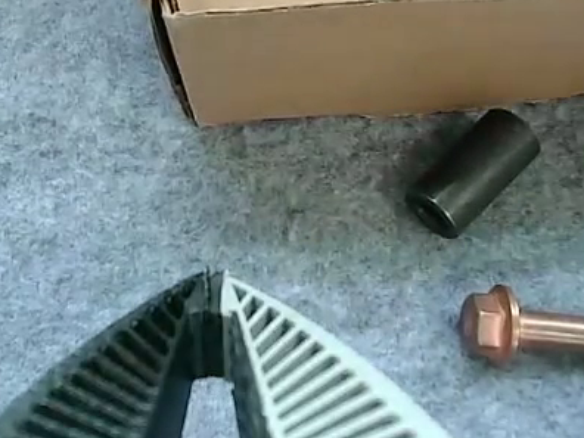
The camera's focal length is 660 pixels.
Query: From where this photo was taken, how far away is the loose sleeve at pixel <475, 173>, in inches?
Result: Somewhere near 6.6 in.
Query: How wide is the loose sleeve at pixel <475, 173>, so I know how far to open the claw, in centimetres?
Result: Roughly 1.7 cm.
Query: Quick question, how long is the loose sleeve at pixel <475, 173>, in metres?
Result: 0.037 m end to end.
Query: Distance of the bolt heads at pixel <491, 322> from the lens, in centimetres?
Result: The camera is 15.9 cm from the bolt heads at pixel <491, 322>.
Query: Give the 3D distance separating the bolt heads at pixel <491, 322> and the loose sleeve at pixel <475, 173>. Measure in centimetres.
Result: Best guess: 3.7 cm.
